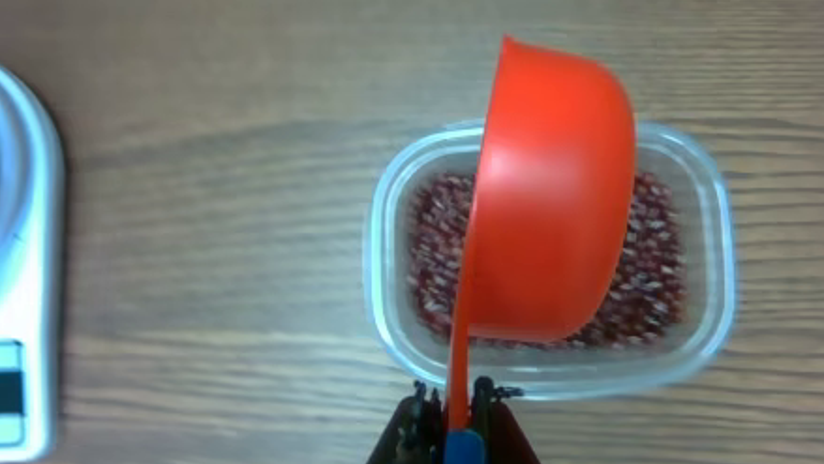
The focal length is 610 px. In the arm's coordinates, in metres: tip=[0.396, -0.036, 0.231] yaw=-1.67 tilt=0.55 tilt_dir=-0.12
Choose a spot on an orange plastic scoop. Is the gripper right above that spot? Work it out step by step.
Orange plastic scoop: pixel (549, 211)
Spot straight below the gripper: (466, 325)
Error right in the image ≈ 0.014 m
Error up in the image ≈ 0.035 m
Image right, in the arm's axes = (cos(yaw), sin(yaw)) = (cos(-1.67), sin(-1.67)) = (-0.099, -0.995)
Image up, in the arm's axes = (-sin(yaw), cos(yaw)) = (0.995, -0.099)
Move = error right × image right + error up × image up = 0.014 × (-0.099, -0.995) + 0.035 × (0.995, -0.099) = (0.033, -0.017) m
New position = tip + move = (0.396, -0.036) + (0.033, -0.017) = (0.429, -0.053) m
Length of the move = √(0.033² + (-0.017)²) = 0.037 m
Lined up (within 0.02 m)? 0.037 ≥ 0.02, so no
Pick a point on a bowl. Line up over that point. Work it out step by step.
Bowl: pixel (554, 372)
Spot straight below the gripper: (466, 325)
Error right in the image ≈ 0.039 m
Error up in the image ≈ -0.016 m
Image right, in the arm's axes = (cos(yaw), sin(yaw)) = (cos(-1.67), sin(-1.67)) = (-0.099, -0.995)
Image up, in the arm's axes = (-sin(yaw), cos(yaw)) = (0.995, -0.099)
Move = error right × image right + error up × image up = 0.039 × (-0.099, -0.995) + (-0.016) × (0.995, -0.099) = (-0.020, -0.037) m
New position = tip + move = (0.396, -0.036) + (-0.020, -0.037) = (0.376, -0.073) m
Length of the move = √((-0.020)² + (-0.037)²) = 0.042 m
Lined up before moving (within 0.02 m)? 0.042 ≥ 0.02, so no
